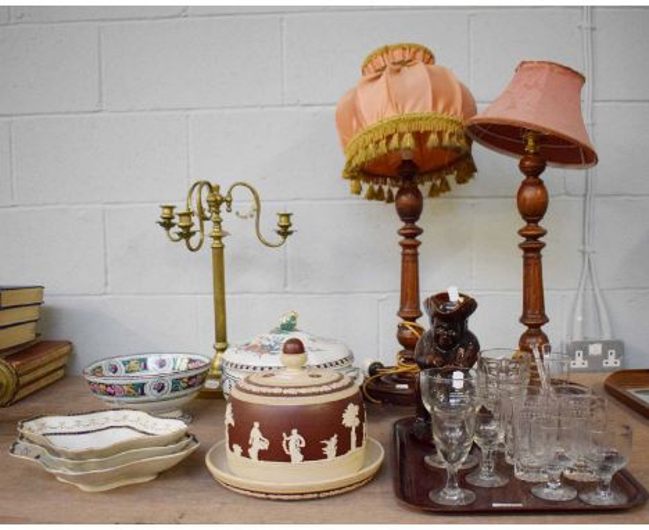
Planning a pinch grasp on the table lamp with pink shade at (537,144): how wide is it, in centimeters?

Edge to edge, the table lamp with pink shade at (537,144) spans 25.7 centimeters.

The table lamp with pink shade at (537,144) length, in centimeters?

Along its longest axis, the table lamp with pink shade at (537,144) measures 58.1 centimeters.

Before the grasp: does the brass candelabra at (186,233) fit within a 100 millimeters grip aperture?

no

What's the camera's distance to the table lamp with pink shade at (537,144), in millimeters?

The camera sees the table lamp with pink shade at (537,144) at a depth of 1925 millimeters.

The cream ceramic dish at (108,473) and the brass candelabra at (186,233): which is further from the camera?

Depth comparison of the cream ceramic dish at (108,473) and the brass candelabra at (186,233): the farther is the brass candelabra.

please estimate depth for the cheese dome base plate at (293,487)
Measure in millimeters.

The z-distance from the camera to the cheese dome base plate at (293,487) is 1507 millimeters.

